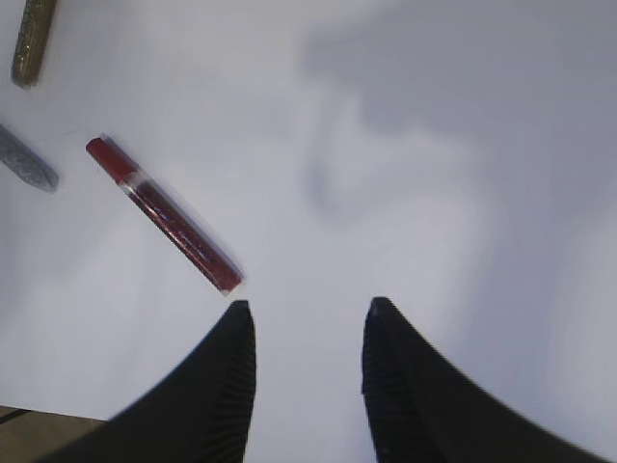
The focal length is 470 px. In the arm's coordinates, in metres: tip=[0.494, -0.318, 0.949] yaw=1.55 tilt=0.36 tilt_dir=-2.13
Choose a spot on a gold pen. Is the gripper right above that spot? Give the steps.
Gold pen: pixel (33, 45)
Going straight down, the gripper lands at: (386, 195)
Offset right in the image ≈ -0.228 m
Offset up in the image ≈ 0.084 m
Image right, in the arm's axes = (cos(yaw), sin(yaw)) = (cos(1.55), sin(1.55)) = (0.021, 1.000)
Image up, in the arm's axes = (-sin(yaw), cos(yaw)) = (-1.000, 0.021)
Move = offset right × image right + offset up × image up = -0.228 × (0.021, 1.000) + 0.084 × (-1.000, 0.021) = (-0.089, -0.226) m
Target = tip + move = (0.494, -0.318) + (-0.089, -0.226) = (0.405, -0.544) m
Distance to move = √((-0.089)² + (-0.226)²) = 0.243 m
Lined up (within 0.02 m)? 0.243 ≥ 0.02, so no
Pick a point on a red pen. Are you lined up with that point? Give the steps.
Red pen: pixel (131, 178)
Going straight down, the gripper lands at: (386, 195)
Offset right in the image ≈ -0.159 m
Offset up in the image ≈ 0.003 m
Image right, in the arm's axes = (cos(yaw), sin(yaw)) = (cos(1.55), sin(1.55)) = (0.021, 1.000)
Image up, in the arm's axes = (-sin(yaw), cos(yaw)) = (-1.000, 0.021)
Move = offset right × image right + offset up × image up = -0.159 × (0.021, 1.000) + 0.003 × (-1.000, 0.021) = (-0.006, -0.159) m
Target = tip + move = (0.494, -0.318) + (-0.006, -0.159) = (0.488, -0.477) m
Distance to move = √((-0.006)² + (-0.159)²) = 0.159 m
Lined up (within 0.02 m)? 0.159 ≥ 0.02, so no
